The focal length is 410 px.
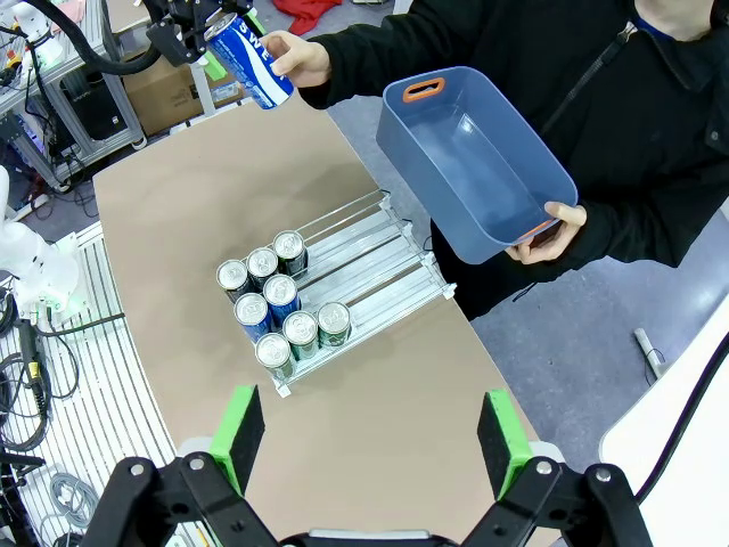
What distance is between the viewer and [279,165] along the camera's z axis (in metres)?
0.869

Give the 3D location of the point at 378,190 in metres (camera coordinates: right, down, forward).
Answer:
(0.034, -0.203, 0.860)

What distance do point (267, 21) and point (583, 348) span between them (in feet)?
9.160

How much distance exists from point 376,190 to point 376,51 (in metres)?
0.349

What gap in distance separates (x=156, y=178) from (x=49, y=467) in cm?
74.9

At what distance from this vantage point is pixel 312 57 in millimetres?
488

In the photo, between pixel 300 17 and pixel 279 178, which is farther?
pixel 300 17

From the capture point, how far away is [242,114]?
0.918 metres

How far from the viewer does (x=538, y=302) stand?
1.823 m

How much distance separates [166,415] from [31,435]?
1.550 feet

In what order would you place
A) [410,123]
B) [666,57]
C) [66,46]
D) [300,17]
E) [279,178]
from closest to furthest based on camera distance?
[666,57] < [410,123] < [279,178] < [66,46] < [300,17]

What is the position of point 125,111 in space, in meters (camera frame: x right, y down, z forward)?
(-1.127, -0.830, 1.596)

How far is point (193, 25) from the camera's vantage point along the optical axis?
33.9 centimetres

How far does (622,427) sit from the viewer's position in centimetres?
71.7

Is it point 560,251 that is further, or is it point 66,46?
point 66,46

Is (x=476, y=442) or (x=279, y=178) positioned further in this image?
(x=279, y=178)

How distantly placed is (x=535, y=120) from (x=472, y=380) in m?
0.472

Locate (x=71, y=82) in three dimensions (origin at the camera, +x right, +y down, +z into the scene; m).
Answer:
(-1.613, -1.123, 1.646)

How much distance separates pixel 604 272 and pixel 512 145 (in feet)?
5.495

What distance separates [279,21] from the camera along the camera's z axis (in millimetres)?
2354

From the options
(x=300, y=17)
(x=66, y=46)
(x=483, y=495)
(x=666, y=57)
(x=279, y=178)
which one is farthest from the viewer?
(x=300, y=17)

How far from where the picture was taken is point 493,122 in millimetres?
599

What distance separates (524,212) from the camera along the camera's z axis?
0.597 metres
